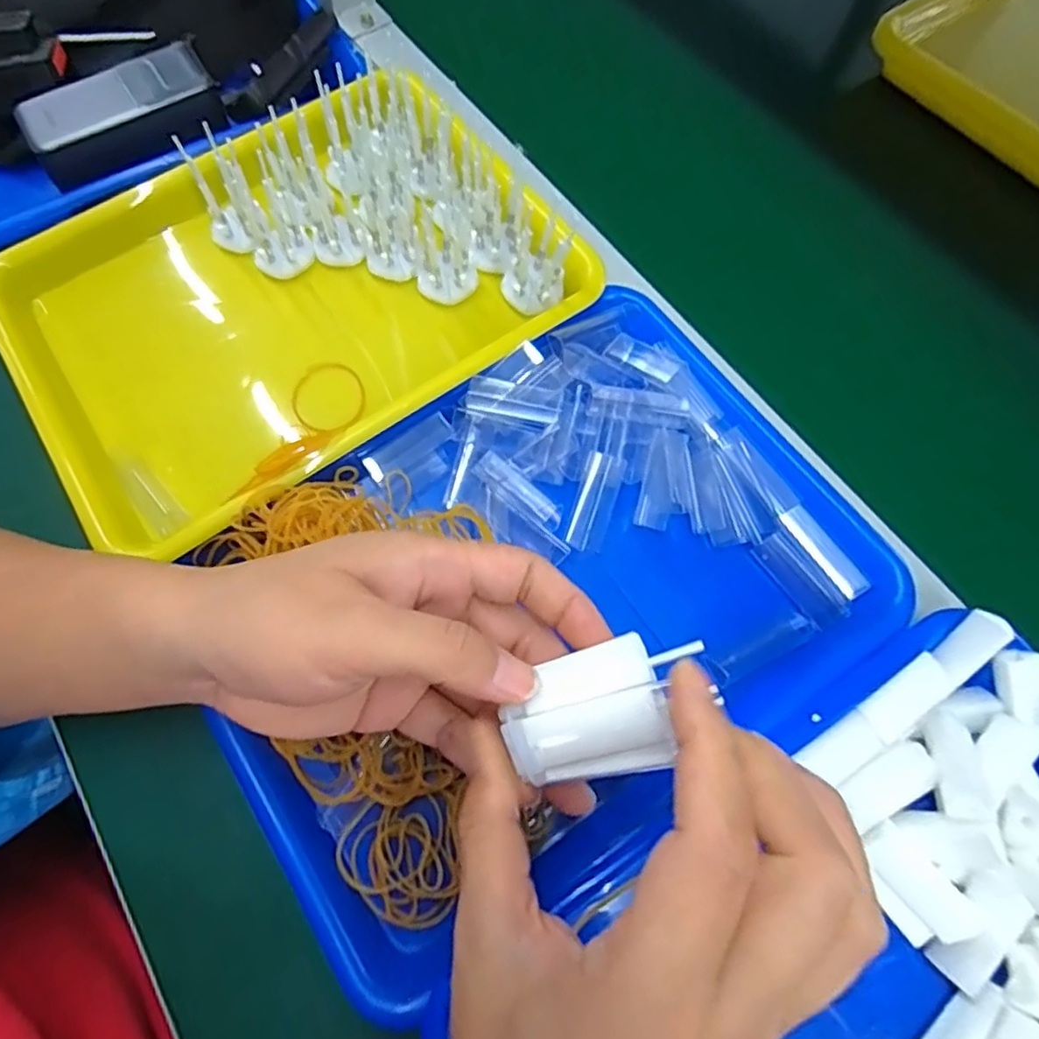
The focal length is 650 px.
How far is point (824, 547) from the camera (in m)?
0.344
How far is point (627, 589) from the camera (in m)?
0.322
